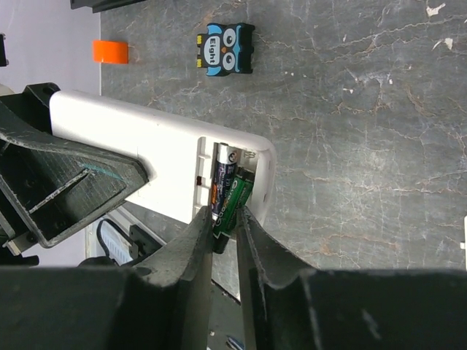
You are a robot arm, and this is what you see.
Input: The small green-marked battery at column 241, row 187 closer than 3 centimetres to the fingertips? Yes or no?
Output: yes
